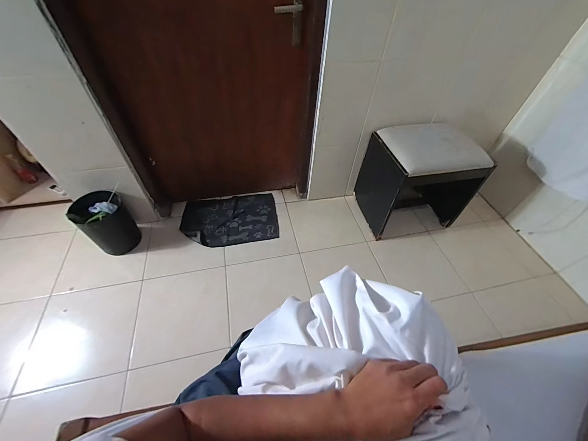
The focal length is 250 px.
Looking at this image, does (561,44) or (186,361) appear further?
(561,44)

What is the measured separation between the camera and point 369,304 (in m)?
0.365

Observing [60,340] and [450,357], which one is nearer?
[450,357]

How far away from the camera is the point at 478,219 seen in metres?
1.626

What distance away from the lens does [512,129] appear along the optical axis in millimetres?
1502

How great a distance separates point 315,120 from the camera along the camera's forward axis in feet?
4.095

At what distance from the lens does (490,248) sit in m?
1.535

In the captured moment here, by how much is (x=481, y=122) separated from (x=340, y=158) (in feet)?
3.095

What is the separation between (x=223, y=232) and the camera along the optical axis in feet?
4.894

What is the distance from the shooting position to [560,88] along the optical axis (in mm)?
1264

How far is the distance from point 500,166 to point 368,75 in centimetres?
111.8

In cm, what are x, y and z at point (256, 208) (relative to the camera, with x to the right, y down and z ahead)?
(-24.0, -7.4, 161.1)

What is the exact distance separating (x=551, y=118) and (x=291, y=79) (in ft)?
4.495

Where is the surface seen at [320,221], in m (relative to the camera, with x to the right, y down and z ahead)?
(0.165, 0.007, 1.562)

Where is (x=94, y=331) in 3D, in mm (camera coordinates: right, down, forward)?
(-1082, 603, 1368)

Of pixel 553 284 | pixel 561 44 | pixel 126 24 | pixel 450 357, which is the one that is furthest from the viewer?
pixel 553 284

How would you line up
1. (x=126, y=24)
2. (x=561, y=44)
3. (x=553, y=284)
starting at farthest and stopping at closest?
(x=553, y=284) → (x=561, y=44) → (x=126, y=24)

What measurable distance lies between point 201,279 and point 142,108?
876mm

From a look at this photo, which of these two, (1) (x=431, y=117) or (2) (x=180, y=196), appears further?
(2) (x=180, y=196)

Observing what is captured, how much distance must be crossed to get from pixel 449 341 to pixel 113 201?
1.487 metres

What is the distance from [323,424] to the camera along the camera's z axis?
287 millimetres

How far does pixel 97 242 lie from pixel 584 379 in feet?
5.832

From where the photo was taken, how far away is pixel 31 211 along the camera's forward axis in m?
1.417
